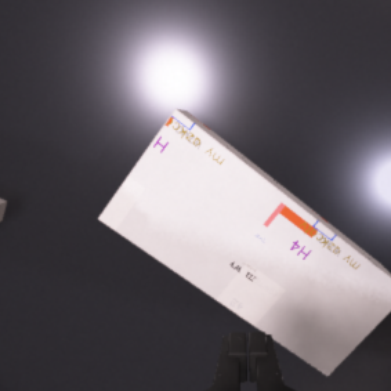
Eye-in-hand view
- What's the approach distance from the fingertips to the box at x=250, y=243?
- Approximately 11.9 cm.
